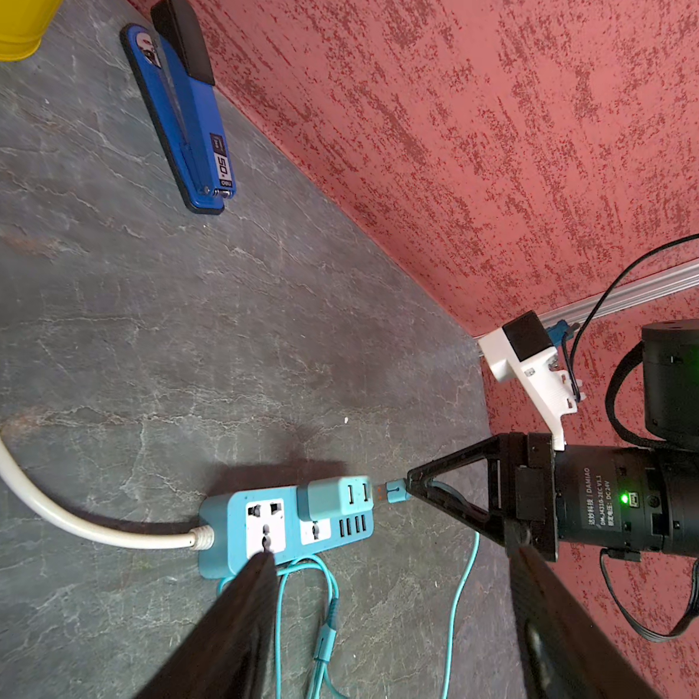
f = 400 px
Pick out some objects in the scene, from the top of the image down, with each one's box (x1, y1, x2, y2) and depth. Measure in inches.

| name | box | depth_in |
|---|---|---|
| light blue USB cable | [218, 481, 480, 699] | 12.1 |
| blue power strip | [198, 485, 374, 579] | 10.5 |

